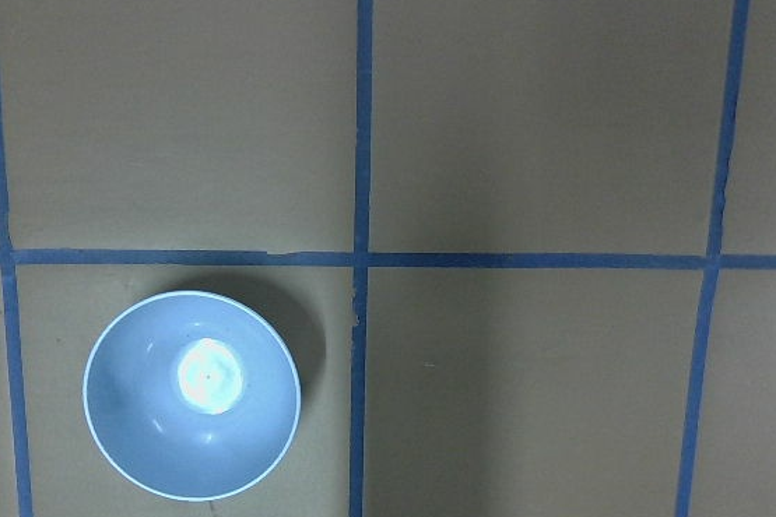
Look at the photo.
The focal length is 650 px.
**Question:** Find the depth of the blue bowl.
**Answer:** Approx. 45.4 cm

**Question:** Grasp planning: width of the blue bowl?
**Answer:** Approx. 13.5 cm

